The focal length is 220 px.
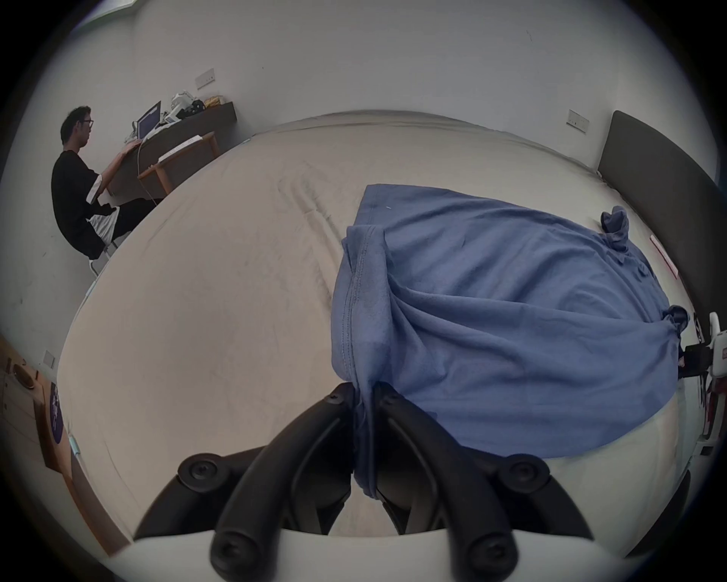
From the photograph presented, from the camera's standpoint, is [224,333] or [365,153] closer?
[224,333]

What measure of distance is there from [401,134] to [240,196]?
0.512 meters

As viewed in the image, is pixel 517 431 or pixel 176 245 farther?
pixel 176 245

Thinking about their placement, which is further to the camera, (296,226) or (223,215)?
(223,215)

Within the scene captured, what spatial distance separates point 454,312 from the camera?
0.534ft

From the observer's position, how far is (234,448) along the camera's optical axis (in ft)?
0.367

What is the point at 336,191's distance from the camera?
31.0 cm

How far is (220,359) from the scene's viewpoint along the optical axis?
0.511ft

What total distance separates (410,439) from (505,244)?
23.6 centimetres

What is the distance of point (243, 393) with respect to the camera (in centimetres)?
13.9

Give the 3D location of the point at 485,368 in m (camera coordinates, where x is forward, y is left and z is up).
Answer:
(0.137, -0.090, -0.057)

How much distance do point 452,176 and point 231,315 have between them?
1.336 ft

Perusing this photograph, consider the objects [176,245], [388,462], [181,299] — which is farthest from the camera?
[176,245]

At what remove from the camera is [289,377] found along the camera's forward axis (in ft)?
0.481

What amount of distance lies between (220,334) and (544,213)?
45.7 centimetres

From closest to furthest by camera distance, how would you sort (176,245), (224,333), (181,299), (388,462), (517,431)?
(388,462) → (517,431) → (224,333) → (181,299) → (176,245)

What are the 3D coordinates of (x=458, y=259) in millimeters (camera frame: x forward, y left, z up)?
(201, -95, 32)

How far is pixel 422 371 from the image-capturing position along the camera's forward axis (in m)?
0.139

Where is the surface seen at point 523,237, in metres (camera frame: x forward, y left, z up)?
(0.219, -0.204, 0.070)

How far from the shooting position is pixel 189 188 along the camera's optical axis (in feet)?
1.459

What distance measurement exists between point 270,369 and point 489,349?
0.169m

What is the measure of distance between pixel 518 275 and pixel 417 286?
0.353 ft

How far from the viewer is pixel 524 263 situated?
188mm
